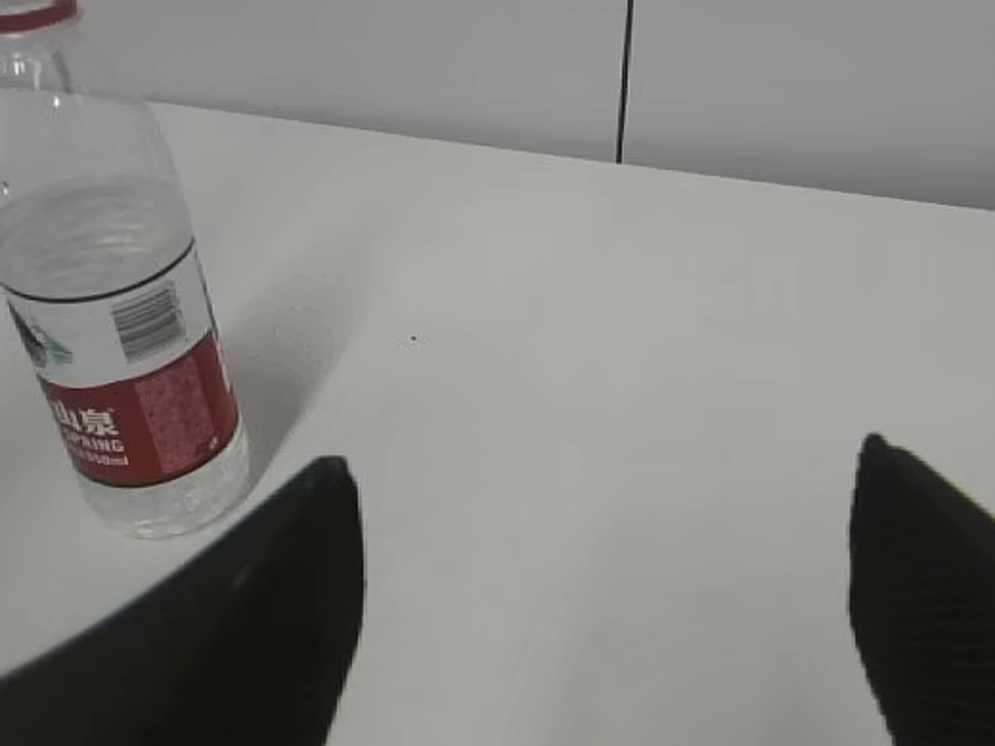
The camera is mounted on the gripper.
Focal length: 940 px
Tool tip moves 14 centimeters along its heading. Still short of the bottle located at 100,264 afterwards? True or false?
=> True.
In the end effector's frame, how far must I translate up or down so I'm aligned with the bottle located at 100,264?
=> Down: 3.5 centimeters.
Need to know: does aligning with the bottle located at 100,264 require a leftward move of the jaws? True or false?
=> True.
